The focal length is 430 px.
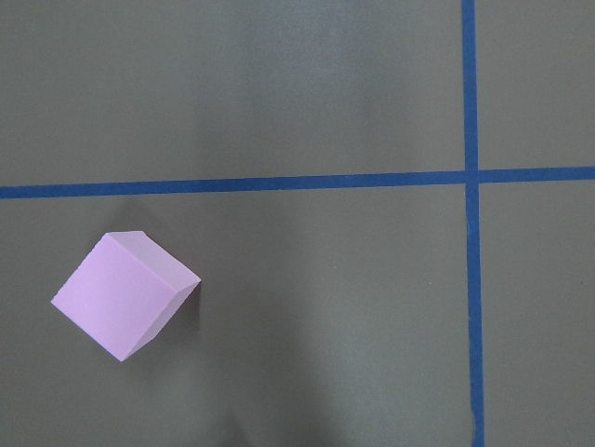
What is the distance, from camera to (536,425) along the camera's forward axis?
1.114 feet

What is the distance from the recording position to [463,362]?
341 mm

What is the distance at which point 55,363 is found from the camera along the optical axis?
355mm

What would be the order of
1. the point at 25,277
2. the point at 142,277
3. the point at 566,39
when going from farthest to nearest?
the point at 25,277
the point at 566,39
the point at 142,277

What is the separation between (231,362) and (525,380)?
0.235m

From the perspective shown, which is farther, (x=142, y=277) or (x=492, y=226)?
(x=492, y=226)

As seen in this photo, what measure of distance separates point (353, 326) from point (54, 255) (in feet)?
0.826

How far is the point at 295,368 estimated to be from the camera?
34.7 cm

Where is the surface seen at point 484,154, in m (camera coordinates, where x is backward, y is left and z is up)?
(-0.336, -0.147, 0.053)

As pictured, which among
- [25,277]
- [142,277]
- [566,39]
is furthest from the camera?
[25,277]

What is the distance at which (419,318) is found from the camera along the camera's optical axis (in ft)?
1.121

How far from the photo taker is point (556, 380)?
0.338 metres

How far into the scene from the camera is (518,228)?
0.336m

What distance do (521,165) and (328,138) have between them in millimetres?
152

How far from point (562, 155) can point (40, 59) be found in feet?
1.394

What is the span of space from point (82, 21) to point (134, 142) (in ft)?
0.348

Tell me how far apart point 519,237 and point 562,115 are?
0.100 metres

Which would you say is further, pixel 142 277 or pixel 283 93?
pixel 283 93

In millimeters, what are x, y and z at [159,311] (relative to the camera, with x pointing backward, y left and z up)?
(-284, 91, -59)

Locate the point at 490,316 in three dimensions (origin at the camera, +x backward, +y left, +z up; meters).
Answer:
(-0.339, -0.153, -0.075)

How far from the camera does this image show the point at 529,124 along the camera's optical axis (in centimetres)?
33.4

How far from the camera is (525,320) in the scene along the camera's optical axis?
33.8 cm
